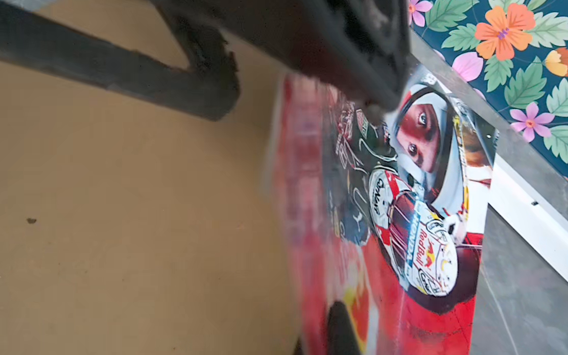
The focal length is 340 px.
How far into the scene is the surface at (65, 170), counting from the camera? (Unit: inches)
The camera is 9.8 in from the surface at (65, 170).

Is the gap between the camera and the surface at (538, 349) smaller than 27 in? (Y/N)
Y

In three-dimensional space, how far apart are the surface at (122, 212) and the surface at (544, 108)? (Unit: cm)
Somewhere around 54.0 cm.

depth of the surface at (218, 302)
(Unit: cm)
25.0 cm from the camera.

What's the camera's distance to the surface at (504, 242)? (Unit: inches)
Maybe 14.4 in.

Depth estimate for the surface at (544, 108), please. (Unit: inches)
It's 17.9 in away.

